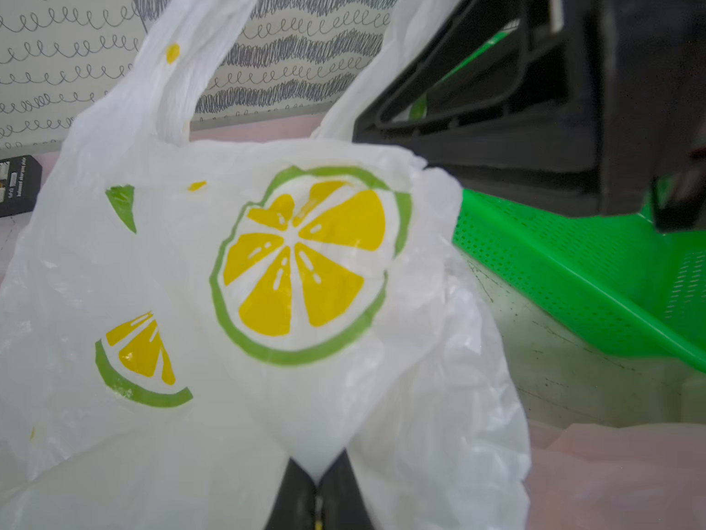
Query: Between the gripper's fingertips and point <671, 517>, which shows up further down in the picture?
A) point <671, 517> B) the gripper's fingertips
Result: A
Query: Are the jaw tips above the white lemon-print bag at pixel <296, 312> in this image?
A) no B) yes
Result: A
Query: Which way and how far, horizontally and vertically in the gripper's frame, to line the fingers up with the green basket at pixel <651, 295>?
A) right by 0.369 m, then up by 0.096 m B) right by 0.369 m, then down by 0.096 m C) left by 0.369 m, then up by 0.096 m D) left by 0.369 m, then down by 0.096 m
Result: B
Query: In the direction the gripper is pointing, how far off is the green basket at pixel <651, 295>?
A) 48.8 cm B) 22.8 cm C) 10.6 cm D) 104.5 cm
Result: B
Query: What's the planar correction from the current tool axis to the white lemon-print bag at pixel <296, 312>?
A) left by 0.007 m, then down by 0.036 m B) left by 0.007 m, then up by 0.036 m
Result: B
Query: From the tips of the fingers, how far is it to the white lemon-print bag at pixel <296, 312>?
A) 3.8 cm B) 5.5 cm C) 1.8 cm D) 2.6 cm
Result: A
